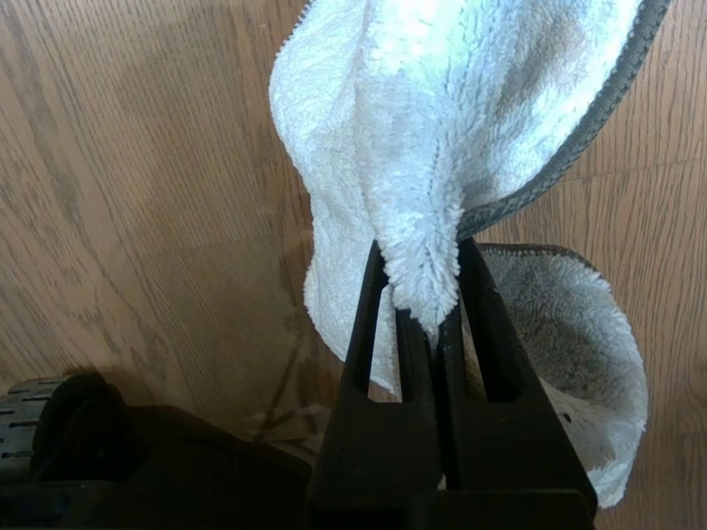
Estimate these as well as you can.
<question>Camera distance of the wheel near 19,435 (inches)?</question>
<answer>17.6</answer>
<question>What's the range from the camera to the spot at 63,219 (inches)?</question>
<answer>19.0</answer>
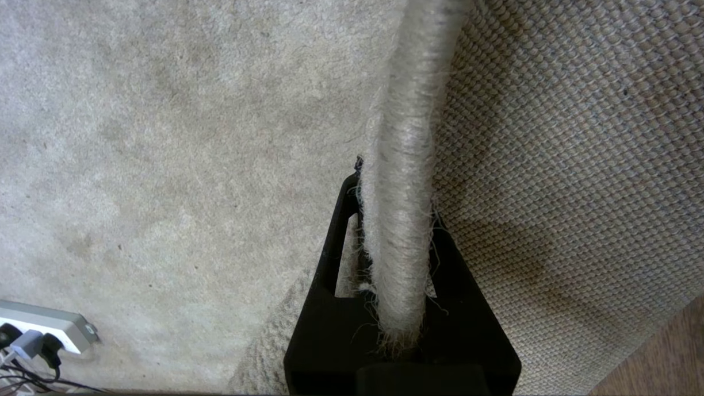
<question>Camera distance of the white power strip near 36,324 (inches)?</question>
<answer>20.6</answer>
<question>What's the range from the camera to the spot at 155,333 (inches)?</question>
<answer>19.4</answer>
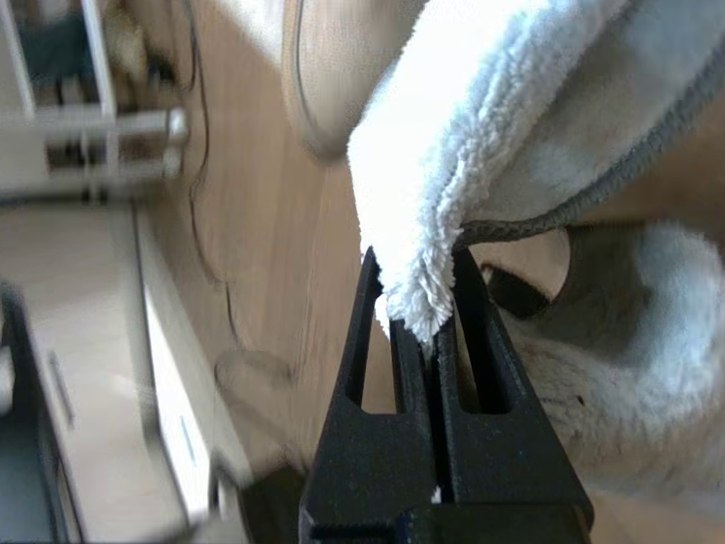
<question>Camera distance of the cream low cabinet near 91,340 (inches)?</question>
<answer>84.0</answer>
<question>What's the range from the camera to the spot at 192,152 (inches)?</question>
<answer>47.1</answer>
